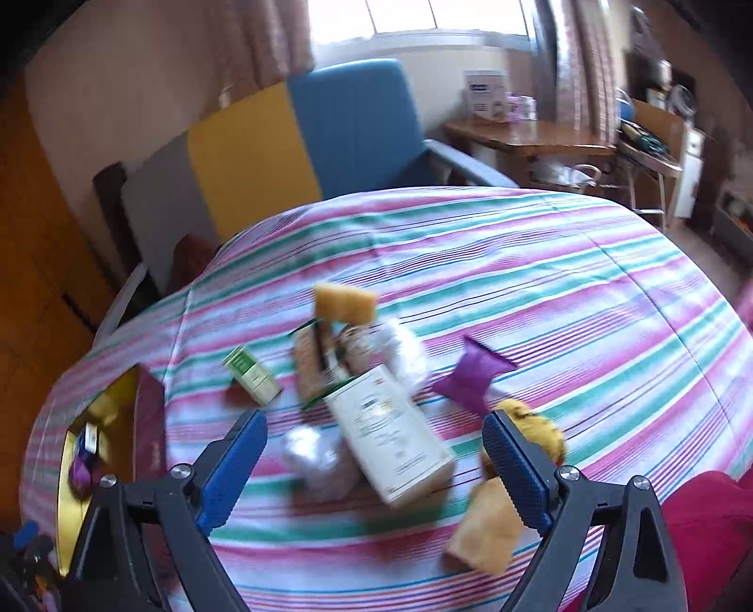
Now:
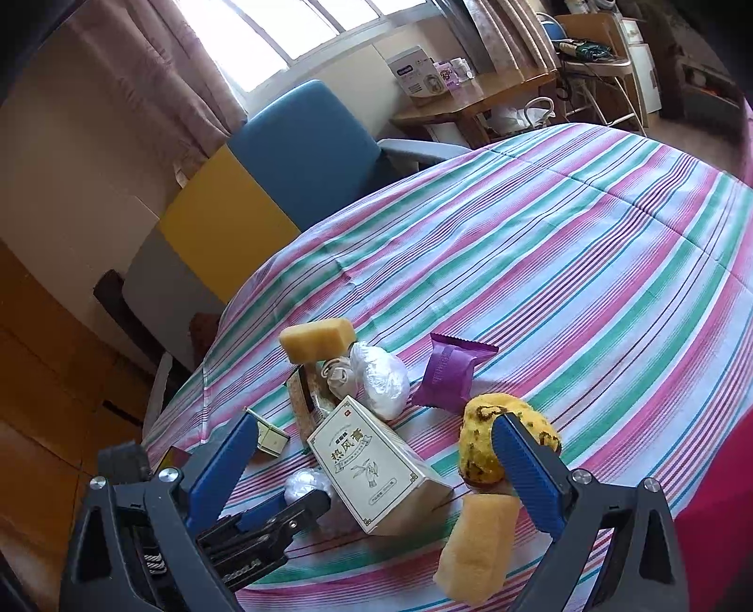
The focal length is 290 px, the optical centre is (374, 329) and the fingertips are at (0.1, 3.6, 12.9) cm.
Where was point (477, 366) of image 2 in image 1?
[496, 375]
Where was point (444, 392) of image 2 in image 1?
[466, 388]
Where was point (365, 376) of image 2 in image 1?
[394, 353]
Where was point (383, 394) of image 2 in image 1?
[408, 374]
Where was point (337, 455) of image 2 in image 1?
[361, 421]
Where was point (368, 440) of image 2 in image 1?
[399, 413]
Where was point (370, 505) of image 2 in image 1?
[395, 475]
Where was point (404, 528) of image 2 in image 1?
[405, 504]
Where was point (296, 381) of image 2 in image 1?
[308, 334]
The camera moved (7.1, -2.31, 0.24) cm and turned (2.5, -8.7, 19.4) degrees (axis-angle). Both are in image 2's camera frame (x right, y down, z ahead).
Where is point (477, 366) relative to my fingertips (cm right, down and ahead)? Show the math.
Match in image 1: (496, 375)
Lens distortion: small
Corrected for the turn = (496, 375) rotated by (-2.5, 8.7, -19.4) degrees = (564, 337)
Disparity in x = 564 - 477 = 87 px
Pixels from centre = 564 - 374 = 190 px
Depth = (focal length · move right - pixels from centre · move ahead) / disparity = (290 · 7.1 - 190 · 0.24) / 87 = (2059 - 45.6) / 87 = 2013.4 / 87 = 23.1 cm
Right of the camera ≈ 8.7 cm
Down from the camera ≈ 3.2 cm
Offset = (right, down, depth) - fingertips = (8.7, 3.2, 23.1) - (0.1, 3.6, 12.9) = (8.6, -0.4, 10.2) cm
Between the fingers? no
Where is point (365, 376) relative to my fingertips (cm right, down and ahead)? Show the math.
Match in image 1: (394, 353)
Lens distortion: small
Corrected for the turn = (394, 353) rotated by (-2.5, 8.7, -19.4) degrees = (448, 351)
Disparity in x = 448 - 365 = 83 px
Pixels from centre = 448 - 374 = 74 px
Depth = (focal length · move right - pixels from centre · move ahead) / disparity = (290 · 7.1 - 74 · 0.24) / 83 = (2059 - 17.76) / 83 = 2041.24 / 83 = 24.6 cm
Right of the camera = (x - centre x) · depth / focal length = (365 - 374) · 24.6 / 290 = -0.8 cm
Down from the camera = (y - centre y) · depth / focal length = (376 - 329) · 24.6 / 290 = 4.0 cm
Offset = (right, down, depth) - fingertips = (-0.8, 4.0, 24.6) - (0.1, 3.6, 12.9) = (-0.9, 0.4, 11.7) cm
Between the fingers? no
